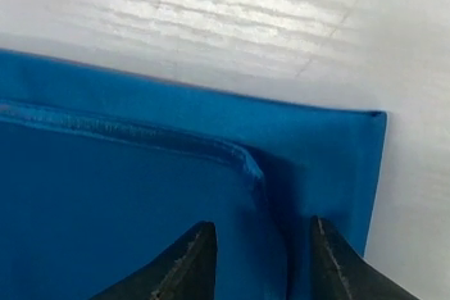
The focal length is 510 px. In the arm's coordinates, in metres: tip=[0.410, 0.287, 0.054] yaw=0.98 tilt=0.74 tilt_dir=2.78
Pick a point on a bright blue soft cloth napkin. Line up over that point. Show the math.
Bright blue soft cloth napkin: pixel (30, 180)
Spot straight below the gripper: (275, 214)
Gap right in the image: about -0.093 m
Gap up in the image: about 0.009 m
Image right, in the arm's axes = (cos(yaw), sin(yaw)) = (cos(0.98), sin(0.98)) = (0.557, 0.830)
Image up, in the arm's axes = (-sin(yaw), cos(yaw)) = (-0.830, 0.557)
Move = gap right * image right + gap up * image up = -0.093 * (0.557, 0.830) + 0.009 * (-0.830, 0.557) = (-0.059, -0.072) m
Goal = tip + move = (0.410, 0.287) + (-0.059, -0.072) = (0.351, 0.215) m
Distance to move = sqrt((-0.059)^2 + (-0.072)^2) = 0.093 m
Lined up before the move (within 0.02 m)? 0.093 >= 0.02, so no
